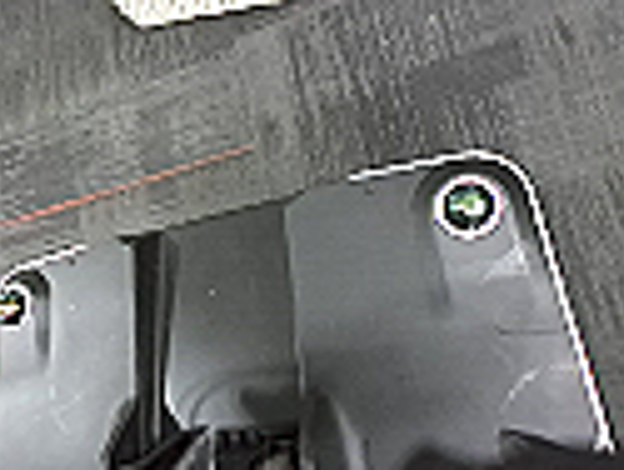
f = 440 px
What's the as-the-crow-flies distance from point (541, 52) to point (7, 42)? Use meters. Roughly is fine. 1.07 meters
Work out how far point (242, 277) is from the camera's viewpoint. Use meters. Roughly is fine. 0.48 meters
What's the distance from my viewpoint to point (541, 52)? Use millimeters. 648 millimeters
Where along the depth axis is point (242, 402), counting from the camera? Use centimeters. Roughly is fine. 45 centimeters
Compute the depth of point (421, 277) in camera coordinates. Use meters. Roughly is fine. 0.39 meters
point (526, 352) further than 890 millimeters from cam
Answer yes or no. no
